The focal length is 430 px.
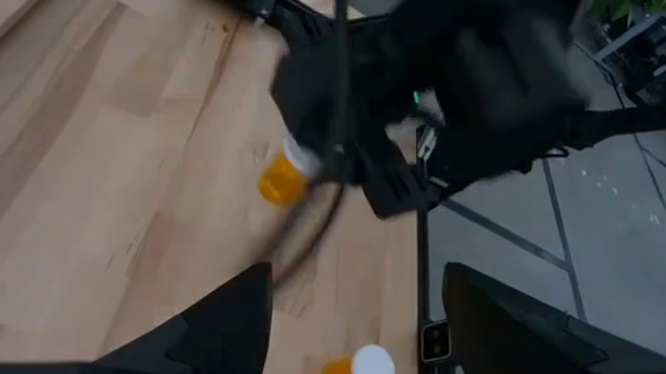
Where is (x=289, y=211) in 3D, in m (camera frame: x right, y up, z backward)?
(-0.052, -0.030, -0.508)

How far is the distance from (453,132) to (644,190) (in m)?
4.185

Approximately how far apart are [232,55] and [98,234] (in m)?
0.316

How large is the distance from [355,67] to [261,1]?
1.380 feet

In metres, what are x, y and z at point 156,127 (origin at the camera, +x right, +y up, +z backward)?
(-0.196, 0.065, -0.468)

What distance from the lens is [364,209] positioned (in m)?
0.576

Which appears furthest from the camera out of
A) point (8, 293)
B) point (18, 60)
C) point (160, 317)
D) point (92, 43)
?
point (92, 43)

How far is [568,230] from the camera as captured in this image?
2591mm

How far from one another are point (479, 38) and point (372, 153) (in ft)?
0.355

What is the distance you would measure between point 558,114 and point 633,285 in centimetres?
314.1

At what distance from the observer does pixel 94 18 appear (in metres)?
0.496

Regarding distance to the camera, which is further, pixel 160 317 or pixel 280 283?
pixel 280 283

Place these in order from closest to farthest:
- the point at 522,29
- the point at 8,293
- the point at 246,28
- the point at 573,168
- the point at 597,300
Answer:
the point at 522,29, the point at 8,293, the point at 246,28, the point at 597,300, the point at 573,168

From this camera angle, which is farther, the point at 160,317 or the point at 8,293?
the point at 160,317

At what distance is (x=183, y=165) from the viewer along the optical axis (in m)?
0.462

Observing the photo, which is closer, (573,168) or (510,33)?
(510,33)

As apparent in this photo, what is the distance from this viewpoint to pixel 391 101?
294 mm

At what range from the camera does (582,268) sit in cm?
247.0

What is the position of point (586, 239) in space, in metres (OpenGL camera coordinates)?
(1.588, -0.334, -2.652)

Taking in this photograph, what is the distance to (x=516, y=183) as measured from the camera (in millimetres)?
2537

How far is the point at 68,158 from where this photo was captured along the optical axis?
1.306 ft

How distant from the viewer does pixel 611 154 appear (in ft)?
11.721

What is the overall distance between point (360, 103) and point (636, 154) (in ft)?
14.858
